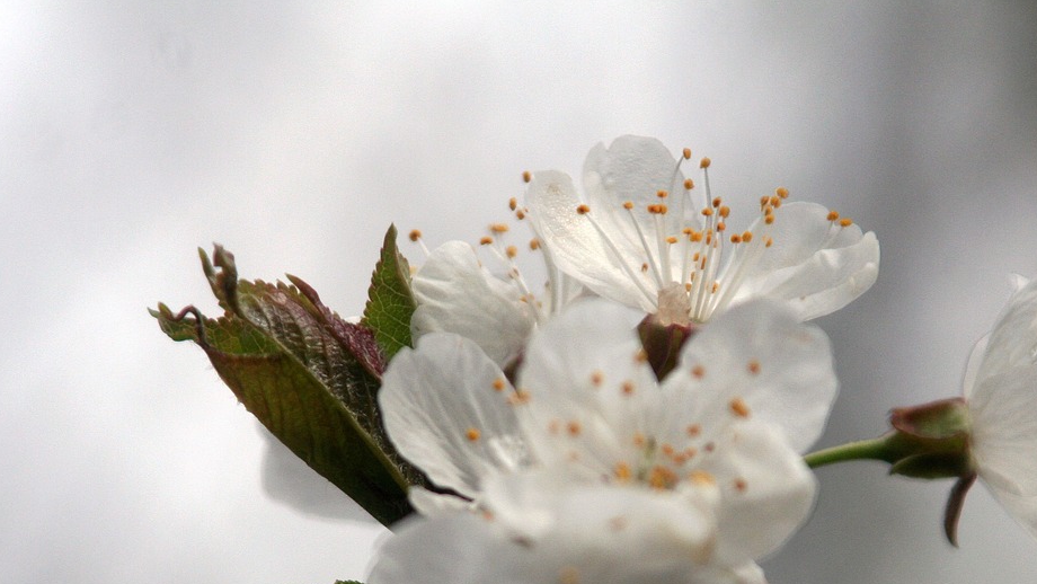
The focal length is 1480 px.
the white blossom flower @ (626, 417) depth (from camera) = 8.6 cm
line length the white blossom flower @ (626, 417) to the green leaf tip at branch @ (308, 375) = 2.3 cm
